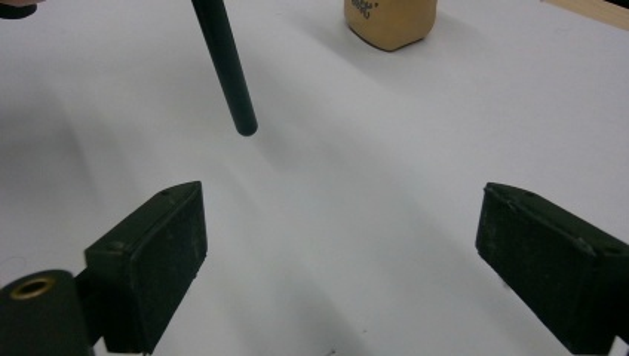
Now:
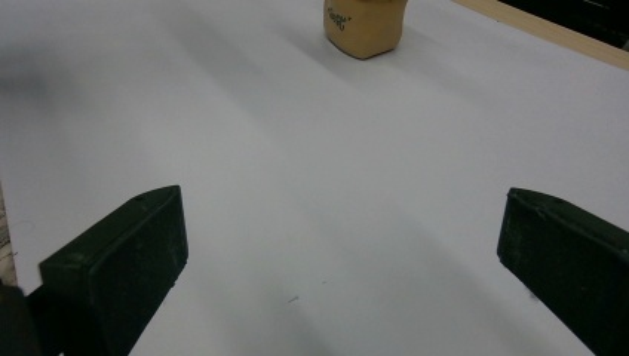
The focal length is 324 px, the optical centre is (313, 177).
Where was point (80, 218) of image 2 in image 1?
[78, 251]
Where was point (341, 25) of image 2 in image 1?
[366, 13]
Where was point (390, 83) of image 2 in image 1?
[423, 79]
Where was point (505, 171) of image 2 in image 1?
[566, 185]
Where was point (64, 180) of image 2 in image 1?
[59, 203]
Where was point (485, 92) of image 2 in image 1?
[534, 88]
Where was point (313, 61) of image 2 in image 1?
[334, 55]
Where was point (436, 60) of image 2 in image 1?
[474, 49]
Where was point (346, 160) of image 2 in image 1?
[379, 175]
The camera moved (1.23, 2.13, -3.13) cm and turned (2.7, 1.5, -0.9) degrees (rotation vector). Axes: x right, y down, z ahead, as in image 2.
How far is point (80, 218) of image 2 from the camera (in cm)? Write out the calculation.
Match in image 1: (78, 251)
Lens distortion: small
Without the rotation = (78, 251) rotated by (-2.7, -1.5, 0.9) degrees = (61, 265)
Parallax in y = 265 − 218 = 47 px
Pixels from centre = 265 − 177 = 88 px
Depth = (focal length × move down − pixels from centre × move ahead) / parallax = (324 × 2.13 − 88 × (-3.13)) / 47 = (690.12 − (-275.44)) / 47 = 965.56 / 47 = 20.5 cm
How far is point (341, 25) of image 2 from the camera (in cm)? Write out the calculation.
Match in image 1: (366, 13)
Lens distortion: small
Without the rotation = (366, 13) rotated by (-2.7, -1.5, 0.9) degrees = (359, 33)
Parallax in x = 359 − 341 = 18 px
Pixels from centre = 359 − 313 = 46 px
Depth = (focal length × move right − pixels from centre × move ahead) / parallax = (324 × 1.23 − 46 × (-3.13)) / 18 = (398.52 − (-143.98)) / 18 = 542.5 / 18 = 30.1 cm
